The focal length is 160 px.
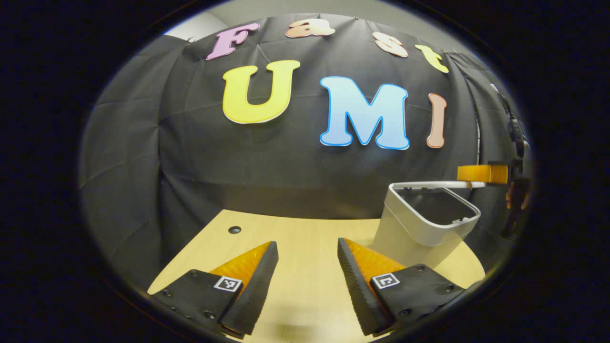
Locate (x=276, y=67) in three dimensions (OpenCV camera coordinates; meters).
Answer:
(-0.116, -0.487, 0.455)

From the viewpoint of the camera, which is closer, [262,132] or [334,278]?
[334,278]

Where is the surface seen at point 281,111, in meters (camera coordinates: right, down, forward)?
(-0.088, -0.265, 0.514)

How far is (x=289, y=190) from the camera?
0.618 metres

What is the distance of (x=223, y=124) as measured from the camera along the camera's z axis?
1.782ft

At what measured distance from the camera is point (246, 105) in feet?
1.672

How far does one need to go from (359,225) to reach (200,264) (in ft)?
2.158

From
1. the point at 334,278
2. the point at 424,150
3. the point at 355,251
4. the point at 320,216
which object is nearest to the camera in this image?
the point at 355,251

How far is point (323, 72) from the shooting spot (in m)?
0.459

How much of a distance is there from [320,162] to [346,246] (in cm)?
46.8

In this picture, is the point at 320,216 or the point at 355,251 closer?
the point at 355,251

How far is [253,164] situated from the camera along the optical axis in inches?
23.33

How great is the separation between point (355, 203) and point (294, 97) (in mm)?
544

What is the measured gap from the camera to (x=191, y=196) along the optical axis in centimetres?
67.0

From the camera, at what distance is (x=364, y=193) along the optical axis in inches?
23.20

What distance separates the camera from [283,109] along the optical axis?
0.512 m

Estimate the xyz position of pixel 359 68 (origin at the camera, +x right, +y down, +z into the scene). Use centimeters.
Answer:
(21.6, -48.1, 43.4)

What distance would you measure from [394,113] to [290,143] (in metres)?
0.426

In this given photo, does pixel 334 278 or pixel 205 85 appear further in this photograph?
pixel 205 85

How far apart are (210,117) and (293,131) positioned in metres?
0.388

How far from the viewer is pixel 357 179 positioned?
0.579 meters

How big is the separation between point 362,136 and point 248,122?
43.8 centimetres

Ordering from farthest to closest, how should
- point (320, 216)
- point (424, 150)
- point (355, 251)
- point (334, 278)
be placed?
point (320, 216) → point (424, 150) → point (334, 278) → point (355, 251)
